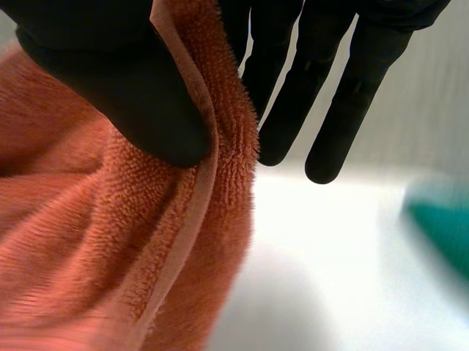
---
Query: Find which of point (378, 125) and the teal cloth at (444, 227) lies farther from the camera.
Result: point (378, 125)
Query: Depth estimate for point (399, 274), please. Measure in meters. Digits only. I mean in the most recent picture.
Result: 0.295
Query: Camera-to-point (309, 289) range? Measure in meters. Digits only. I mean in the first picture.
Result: 0.272
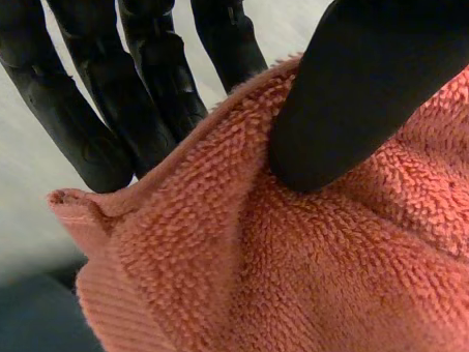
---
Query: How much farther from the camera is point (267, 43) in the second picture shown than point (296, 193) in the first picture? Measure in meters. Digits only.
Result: 0.164
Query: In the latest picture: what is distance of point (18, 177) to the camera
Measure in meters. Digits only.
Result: 0.512
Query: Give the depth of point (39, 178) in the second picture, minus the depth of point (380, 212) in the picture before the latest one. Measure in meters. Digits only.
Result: 0.107
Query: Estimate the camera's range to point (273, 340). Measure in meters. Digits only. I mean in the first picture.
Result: 0.224
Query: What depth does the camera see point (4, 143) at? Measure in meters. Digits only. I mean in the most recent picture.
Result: 0.496
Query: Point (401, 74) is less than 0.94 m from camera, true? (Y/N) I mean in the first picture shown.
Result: Y
